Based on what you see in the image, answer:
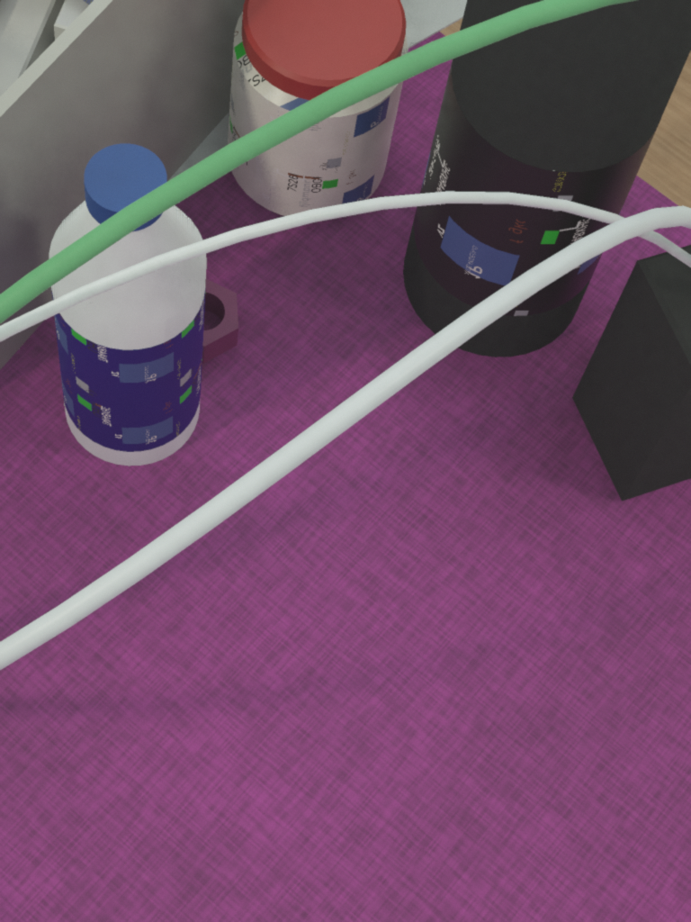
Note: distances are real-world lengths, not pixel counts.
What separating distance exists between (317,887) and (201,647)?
11.4 centimetres

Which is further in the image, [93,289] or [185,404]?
[185,404]

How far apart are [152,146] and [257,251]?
0.07 m

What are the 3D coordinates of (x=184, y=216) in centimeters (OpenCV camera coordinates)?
(-6.3, -9.6, 68.3)

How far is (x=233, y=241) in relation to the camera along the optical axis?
529mm

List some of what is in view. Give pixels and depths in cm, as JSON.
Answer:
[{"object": "bottle", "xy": [132, 324], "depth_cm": 67.0}]

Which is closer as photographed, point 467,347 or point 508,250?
point 508,250

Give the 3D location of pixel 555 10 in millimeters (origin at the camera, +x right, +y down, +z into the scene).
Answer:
(60, -128, 495)

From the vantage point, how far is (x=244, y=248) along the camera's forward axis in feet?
2.76

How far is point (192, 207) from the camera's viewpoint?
847 mm

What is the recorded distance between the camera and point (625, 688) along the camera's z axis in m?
0.77

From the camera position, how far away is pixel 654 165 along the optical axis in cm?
168.7

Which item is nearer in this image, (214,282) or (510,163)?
(510,163)

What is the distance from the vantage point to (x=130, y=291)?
2.166ft

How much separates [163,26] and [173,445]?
0.599 ft

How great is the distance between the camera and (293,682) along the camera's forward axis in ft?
2.46

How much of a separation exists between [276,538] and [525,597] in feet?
0.38

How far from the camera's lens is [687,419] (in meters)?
0.73
